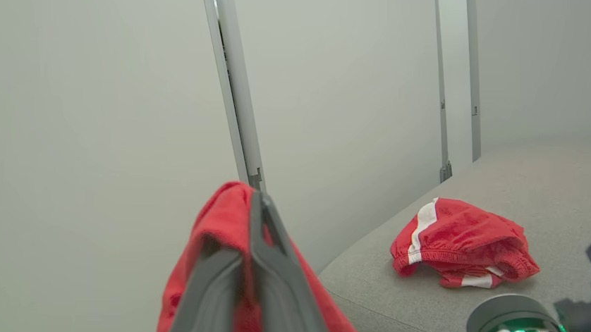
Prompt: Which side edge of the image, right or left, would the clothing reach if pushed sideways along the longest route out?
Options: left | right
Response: left

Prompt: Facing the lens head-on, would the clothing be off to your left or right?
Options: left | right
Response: left

